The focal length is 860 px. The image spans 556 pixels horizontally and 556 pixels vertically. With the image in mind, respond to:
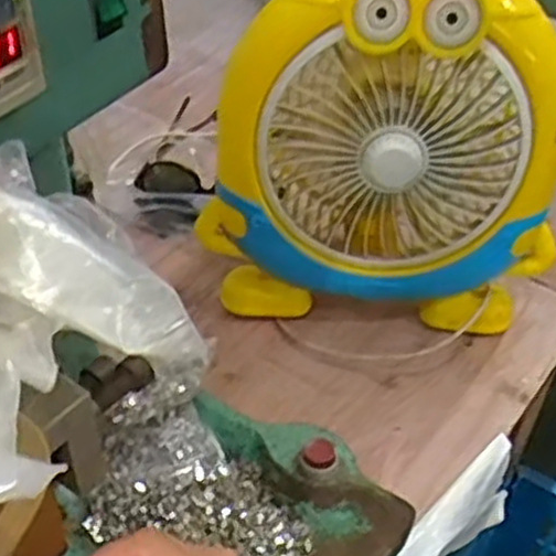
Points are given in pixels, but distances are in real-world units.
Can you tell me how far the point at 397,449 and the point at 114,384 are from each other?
36.1 centimetres

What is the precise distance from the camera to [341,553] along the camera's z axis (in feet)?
1.560

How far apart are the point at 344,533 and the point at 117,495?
0.134 m

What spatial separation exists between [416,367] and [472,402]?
4.9 centimetres

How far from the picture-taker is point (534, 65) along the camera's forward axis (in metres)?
0.585

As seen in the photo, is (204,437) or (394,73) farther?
(394,73)

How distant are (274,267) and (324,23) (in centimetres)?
19.4

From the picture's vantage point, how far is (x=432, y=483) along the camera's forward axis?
1.953ft

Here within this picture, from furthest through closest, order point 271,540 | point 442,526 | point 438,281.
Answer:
point 438,281 > point 442,526 > point 271,540

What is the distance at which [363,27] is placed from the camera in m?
0.553

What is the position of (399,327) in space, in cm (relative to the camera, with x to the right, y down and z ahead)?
(10.0, 4.1, 71.1)

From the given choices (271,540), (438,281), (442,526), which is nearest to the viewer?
(271,540)

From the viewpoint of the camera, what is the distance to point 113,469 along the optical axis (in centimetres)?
49.4

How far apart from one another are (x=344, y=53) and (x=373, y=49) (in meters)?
0.032

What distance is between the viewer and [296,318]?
70.5 centimetres

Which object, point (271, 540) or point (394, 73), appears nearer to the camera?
point (271, 540)

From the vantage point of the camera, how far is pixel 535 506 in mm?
1030

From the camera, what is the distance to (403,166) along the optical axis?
1.952 feet

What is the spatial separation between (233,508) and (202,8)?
2.810 feet

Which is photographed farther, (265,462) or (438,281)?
(438,281)

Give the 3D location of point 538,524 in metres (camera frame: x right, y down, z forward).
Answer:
(0.322, 0.304, 1.048)

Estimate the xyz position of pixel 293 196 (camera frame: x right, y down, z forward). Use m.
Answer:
(0.013, -0.065, 0.722)

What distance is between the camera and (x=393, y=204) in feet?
2.105
